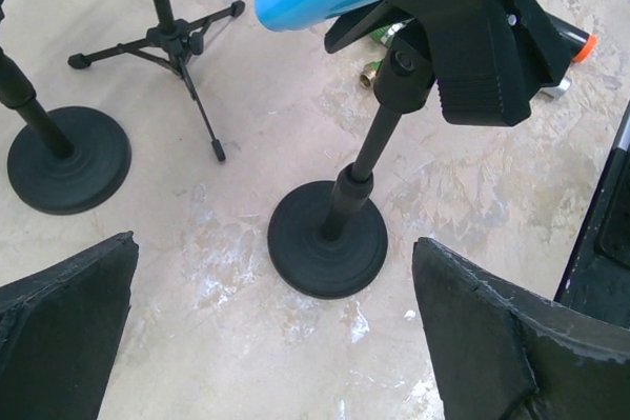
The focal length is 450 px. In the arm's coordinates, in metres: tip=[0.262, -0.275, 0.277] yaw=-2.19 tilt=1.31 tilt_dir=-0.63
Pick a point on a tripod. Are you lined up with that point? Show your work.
Tripod: at (176, 36)
Where the gripper would land if it went straight down: (274, 340)
Gap right in the image ≈ -0.100 m
Gap up in the image ≈ 0.260 m
Image right, in the arm's axes = (cos(yaw), sin(yaw)) = (cos(-2.19), sin(-2.19)) = (-0.580, -0.814)
Image up, in the arm's axes = (-sin(yaw), cos(yaw)) = (0.814, -0.580)
Move = gap right × image right + gap up × image up = -0.100 × (-0.580, -0.814) + 0.260 × (0.814, -0.580) = (0.270, -0.069) m
Target = tip + move = (0.262, -0.275) + (0.270, -0.069) = (0.532, -0.344) m
Length of the move = √(0.270² + (-0.069)²) = 0.279 m
Lined up (within 0.02 m)? 0.279 ≥ 0.02, so no
